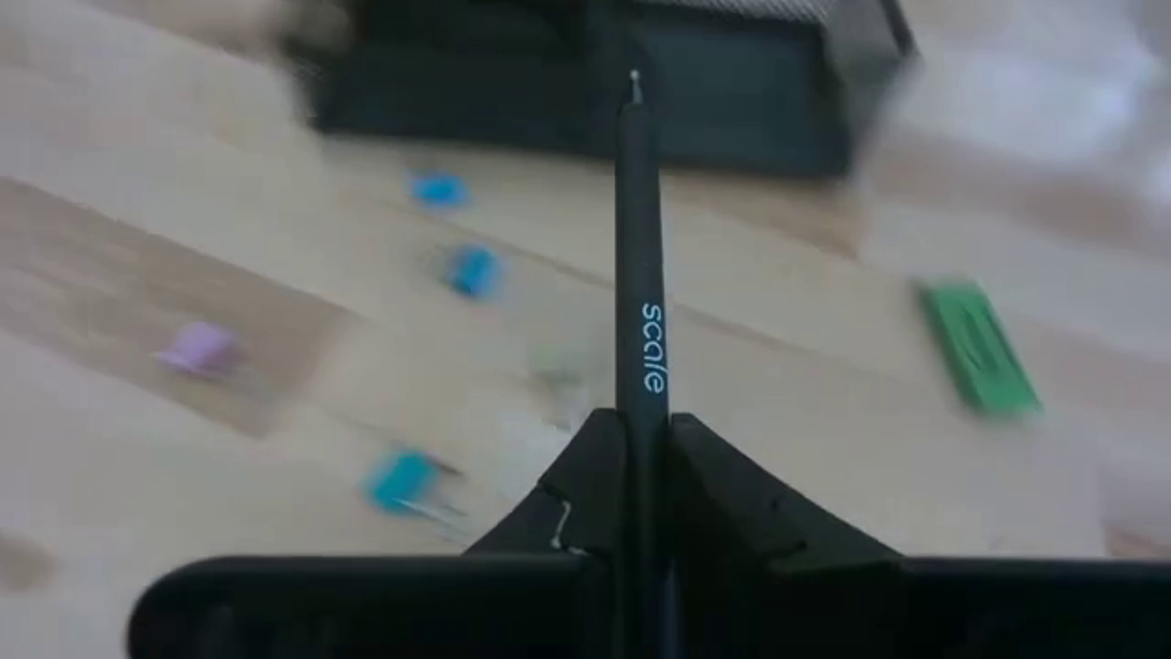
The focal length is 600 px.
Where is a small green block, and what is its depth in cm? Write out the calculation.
Pixel: (990, 376)
Edges: (942, 284), (1009, 414)
Apparent span = √((1009 − 942)² + (414 − 284)²) = 146 px
Real span ≈ 4.6 cm
Depth = focal length × real span ÷ apparent span = 600 × 4.6 ÷ 146 = 18.9 cm
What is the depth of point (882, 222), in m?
0.219
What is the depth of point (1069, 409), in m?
0.184
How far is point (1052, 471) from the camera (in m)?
0.173
